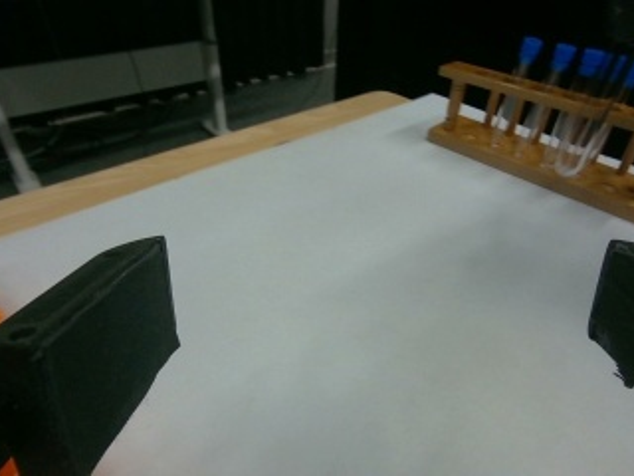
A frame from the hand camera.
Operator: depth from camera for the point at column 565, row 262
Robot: 33.0 centimetres
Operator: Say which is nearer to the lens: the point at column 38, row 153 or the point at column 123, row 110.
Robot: The point at column 38, row 153
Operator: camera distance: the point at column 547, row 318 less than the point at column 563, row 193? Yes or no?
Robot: Yes
